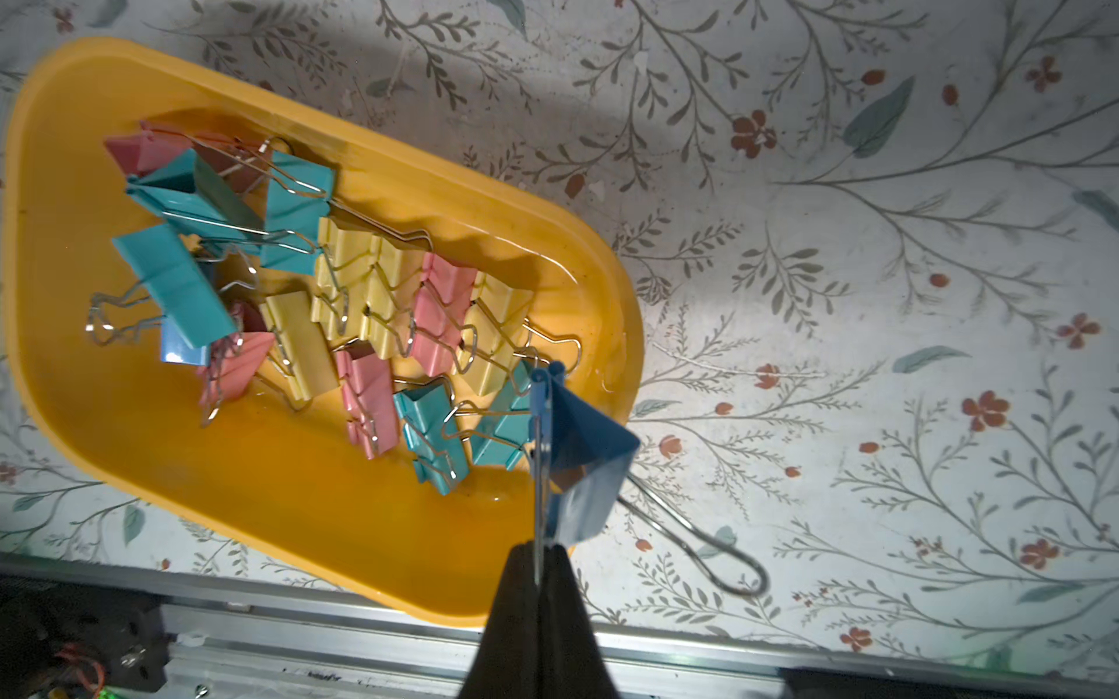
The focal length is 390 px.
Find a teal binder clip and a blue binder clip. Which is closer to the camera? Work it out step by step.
Teal binder clip: pixel (301, 183), depth ≈ 17.3 cm
Blue binder clip: pixel (184, 193), depth ≈ 15.3 cm
Depths: 15.3 < 17.3
Closer to the camera: blue binder clip
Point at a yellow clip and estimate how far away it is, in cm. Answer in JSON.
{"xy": [285, 311], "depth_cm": 19.1}
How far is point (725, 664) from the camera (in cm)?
23.0
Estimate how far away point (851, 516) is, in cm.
20.3
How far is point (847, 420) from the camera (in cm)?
19.3
